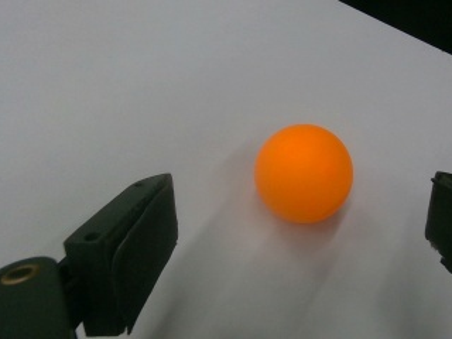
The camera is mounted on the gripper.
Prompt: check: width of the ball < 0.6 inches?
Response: no

